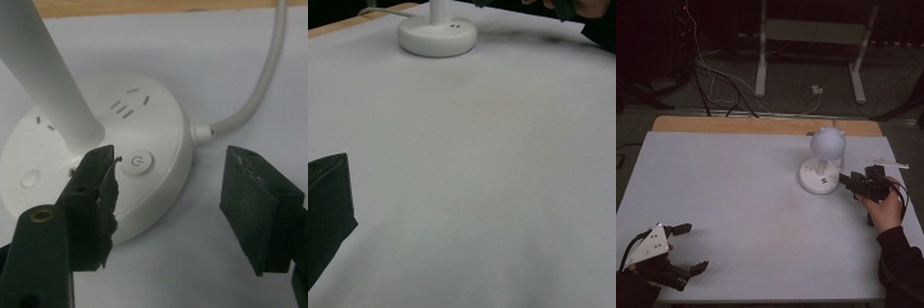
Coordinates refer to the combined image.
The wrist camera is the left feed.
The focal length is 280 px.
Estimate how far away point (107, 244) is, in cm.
8.6
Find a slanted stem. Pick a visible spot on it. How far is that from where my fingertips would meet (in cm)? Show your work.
Where the fingertips would meet: pixel (163, 175), depth ~ 11.2 cm
Slanted stem: pixel (31, 63), depth ~ 11.2 cm
Forward = object depth - fingertip depth = 11.2 - 11.2 = 0.0 cm
Right of the fingertips ~ -5.3 cm
Down from the fingertips ~ -4.5 cm
Straight-line distance = sqrt(forward**2 + right**2 + down**2) = sqrt(0.0**2 + (-5.3)**2 + (-4.5)**2) = 7.0 cm
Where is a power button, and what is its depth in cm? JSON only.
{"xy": [137, 162], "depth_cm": 14.2}
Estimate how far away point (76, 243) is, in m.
0.078
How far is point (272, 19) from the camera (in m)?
0.228
